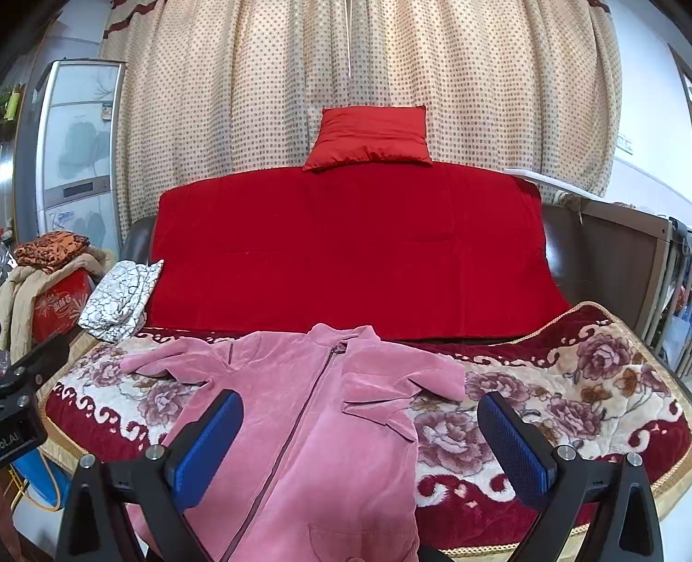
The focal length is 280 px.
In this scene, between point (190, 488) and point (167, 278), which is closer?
point (190, 488)

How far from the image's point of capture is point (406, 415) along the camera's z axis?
15.58 inches

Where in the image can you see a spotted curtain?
(353, 53)

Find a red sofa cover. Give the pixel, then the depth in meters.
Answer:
[353,246], 0.773 meters

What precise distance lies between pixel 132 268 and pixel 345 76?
1.098 meters

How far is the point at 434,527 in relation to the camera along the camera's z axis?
0.762ft

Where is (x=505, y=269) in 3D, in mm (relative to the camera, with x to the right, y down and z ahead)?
(443, -42, 699)

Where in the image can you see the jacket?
(307, 420)

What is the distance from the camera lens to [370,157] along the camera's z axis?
0.811m

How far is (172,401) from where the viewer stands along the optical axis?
0.418m

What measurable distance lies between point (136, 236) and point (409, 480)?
1.399 m

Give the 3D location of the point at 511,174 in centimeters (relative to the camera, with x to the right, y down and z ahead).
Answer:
(54.1, -36.8, 77.7)

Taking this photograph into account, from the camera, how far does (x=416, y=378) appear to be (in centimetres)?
42.9

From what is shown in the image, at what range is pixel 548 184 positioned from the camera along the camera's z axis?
28.68 inches

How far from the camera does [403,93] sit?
958 mm

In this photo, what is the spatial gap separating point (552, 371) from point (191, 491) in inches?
27.29

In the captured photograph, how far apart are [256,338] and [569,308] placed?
814mm

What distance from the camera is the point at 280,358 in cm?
57.0

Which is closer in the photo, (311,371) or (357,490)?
(357,490)

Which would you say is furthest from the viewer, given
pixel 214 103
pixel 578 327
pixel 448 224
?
pixel 214 103

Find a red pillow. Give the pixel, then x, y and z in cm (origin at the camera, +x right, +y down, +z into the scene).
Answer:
(369,138), at (7.3, -47.6, 85.1)
